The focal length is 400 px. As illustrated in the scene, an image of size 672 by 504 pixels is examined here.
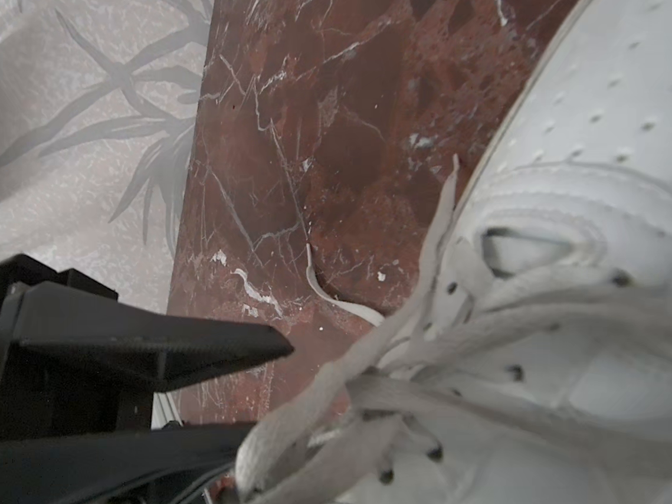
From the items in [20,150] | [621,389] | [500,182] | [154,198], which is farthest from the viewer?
[154,198]

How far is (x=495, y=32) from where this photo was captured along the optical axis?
21.1 centimetres

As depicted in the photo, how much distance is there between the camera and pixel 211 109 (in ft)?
1.82

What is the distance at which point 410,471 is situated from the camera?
105mm

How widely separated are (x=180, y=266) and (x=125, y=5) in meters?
0.39

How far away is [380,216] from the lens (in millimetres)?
254

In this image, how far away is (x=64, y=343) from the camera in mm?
100

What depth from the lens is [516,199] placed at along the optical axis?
0.12m

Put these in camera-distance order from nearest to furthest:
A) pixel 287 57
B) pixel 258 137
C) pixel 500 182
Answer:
pixel 500 182 < pixel 287 57 < pixel 258 137

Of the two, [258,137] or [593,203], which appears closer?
[593,203]

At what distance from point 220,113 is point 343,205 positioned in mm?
314

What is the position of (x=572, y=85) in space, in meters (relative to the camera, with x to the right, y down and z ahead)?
(0.056, -0.039, 0.121)

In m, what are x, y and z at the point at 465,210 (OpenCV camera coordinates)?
(0.037, -0.011, 0.136)

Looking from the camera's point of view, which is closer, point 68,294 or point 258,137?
point 68,294

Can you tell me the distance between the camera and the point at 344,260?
0.907 feet

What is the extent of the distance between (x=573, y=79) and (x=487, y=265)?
48 millimetres

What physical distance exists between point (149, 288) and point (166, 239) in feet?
0.30

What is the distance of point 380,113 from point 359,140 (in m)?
0.02

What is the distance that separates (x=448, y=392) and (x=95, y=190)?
2.209 ft

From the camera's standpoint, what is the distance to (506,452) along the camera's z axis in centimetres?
10.3

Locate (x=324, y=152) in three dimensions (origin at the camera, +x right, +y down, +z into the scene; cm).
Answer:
(-1.2, -6.9, 31.0)

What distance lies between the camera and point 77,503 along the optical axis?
3.29 inches
